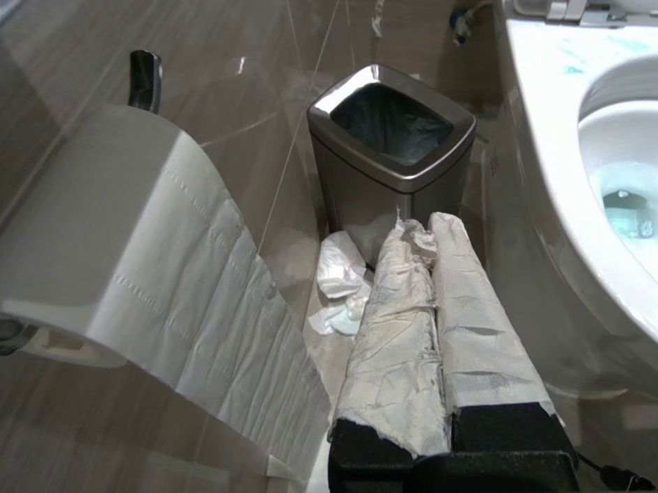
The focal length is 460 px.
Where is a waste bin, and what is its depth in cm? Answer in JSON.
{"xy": [393, 133], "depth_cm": 78.3}
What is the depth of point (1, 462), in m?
0.239
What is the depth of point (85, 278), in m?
0.169
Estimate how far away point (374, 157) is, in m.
0.637
